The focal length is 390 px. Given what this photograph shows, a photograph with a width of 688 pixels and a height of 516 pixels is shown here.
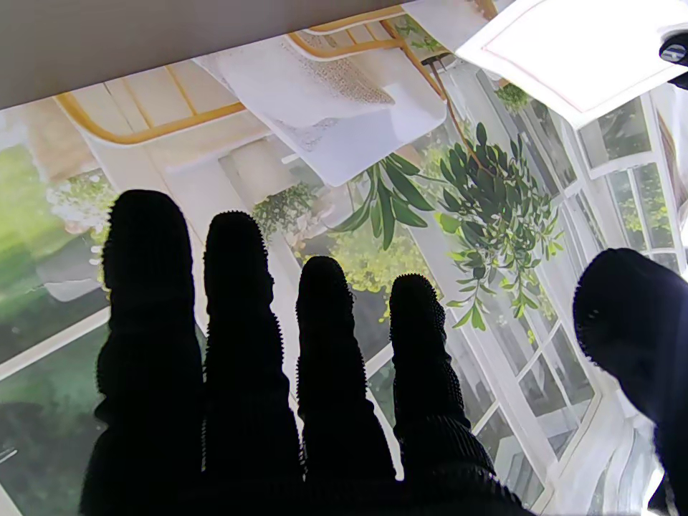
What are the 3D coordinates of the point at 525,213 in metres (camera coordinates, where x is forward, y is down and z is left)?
(0.743, -0.083, -0.332)

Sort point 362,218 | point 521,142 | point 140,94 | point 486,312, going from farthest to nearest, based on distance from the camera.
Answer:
point 521,142
point 486,312
point 362,218
point 140,94

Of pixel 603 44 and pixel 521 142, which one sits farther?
pixel 521 142

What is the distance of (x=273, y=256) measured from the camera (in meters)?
0.47

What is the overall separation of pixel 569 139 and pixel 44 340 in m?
1.04

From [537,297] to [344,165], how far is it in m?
0.41

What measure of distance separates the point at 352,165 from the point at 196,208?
0.22m

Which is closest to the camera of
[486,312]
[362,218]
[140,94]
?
[140,94]

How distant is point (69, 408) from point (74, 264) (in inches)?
5.35

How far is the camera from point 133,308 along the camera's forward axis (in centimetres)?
8.6

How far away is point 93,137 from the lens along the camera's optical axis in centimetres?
38.3

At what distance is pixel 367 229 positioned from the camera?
540 millimetres

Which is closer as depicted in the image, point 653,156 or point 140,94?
point 140,94

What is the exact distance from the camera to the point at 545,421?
26.07 inches

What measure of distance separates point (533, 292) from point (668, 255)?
52.3 centimetres

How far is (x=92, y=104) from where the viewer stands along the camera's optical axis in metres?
0.39

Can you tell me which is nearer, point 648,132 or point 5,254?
point 5,254

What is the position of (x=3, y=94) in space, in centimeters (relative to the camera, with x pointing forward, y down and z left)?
(31.8, -14.3, 29.8)

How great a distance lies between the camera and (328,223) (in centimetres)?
51.1

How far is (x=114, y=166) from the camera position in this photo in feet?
1.28

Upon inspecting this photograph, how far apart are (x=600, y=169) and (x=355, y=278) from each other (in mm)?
772

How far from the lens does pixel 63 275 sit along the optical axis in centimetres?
35.5

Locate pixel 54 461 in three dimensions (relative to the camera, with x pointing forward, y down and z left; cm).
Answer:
(34.6, 19.0, 26.9)
